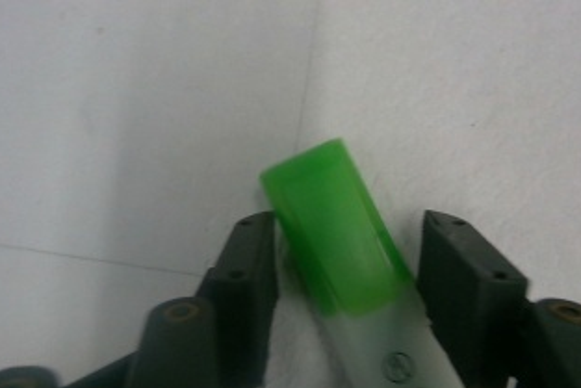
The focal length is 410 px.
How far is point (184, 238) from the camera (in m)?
0.112
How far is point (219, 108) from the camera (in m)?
0.116
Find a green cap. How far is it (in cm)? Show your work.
Location: (344, 253)
Edge pixels: (296, 155), (372, 308)
Apparent span = √((372 − 296)² + (308 − 155)²) = 171 px
Actual span ≈ 3.8 cm
Distance from the camera = focal length × actual span ÷ apparent span = 410 × 3.8 ÷ 171 = 9.1 cm
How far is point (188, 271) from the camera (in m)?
0.112
